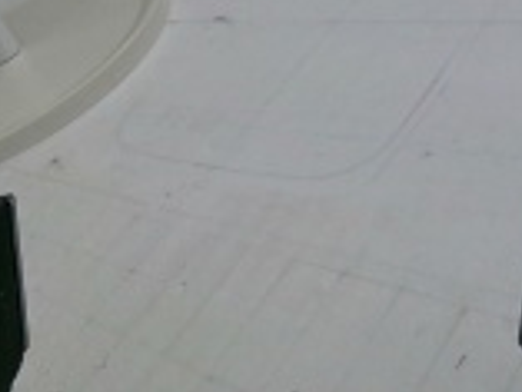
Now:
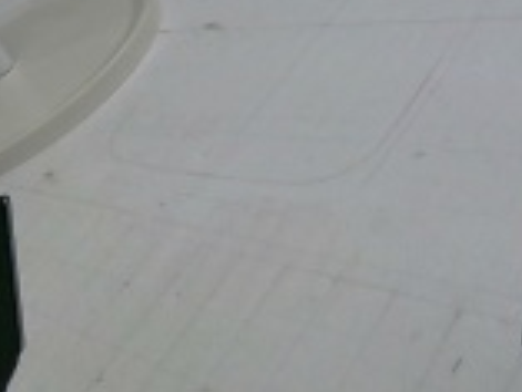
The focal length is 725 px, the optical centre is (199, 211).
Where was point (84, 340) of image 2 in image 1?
[89, 326]
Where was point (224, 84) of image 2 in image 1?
[232, 77]
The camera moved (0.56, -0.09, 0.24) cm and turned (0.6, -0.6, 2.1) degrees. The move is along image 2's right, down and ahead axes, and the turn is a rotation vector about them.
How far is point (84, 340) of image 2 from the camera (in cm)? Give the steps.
In image 1: (89, 326)
Lens distortion: small
Corrected for the turn = (89, 326) rotated by (-0.6, 0.6, -2.1) degrees = (101, 337)
Parallax in x = 101 - 84 = 17 px
Pixels from centre = 101 - 199 = -98 px
Depth = (focal length · move right - pixels from centre · move ahead) / parallax = (725 · 0.56 - (-98) · 0.24) / 17 = (406 - (-23.52)) / 17 = 429.52 / 17 = 25.3 cm
